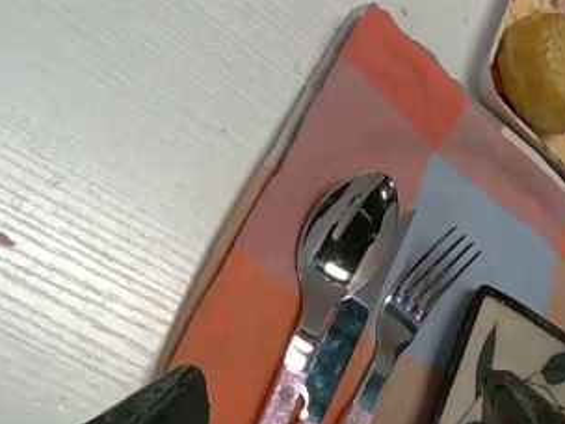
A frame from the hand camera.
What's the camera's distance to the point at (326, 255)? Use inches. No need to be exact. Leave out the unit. 13
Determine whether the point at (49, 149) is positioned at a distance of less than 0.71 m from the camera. Yes
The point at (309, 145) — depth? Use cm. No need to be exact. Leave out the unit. 33
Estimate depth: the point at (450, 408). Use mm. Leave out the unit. 337
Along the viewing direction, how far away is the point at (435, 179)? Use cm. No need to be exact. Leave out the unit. 38
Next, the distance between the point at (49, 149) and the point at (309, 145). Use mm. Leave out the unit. 108
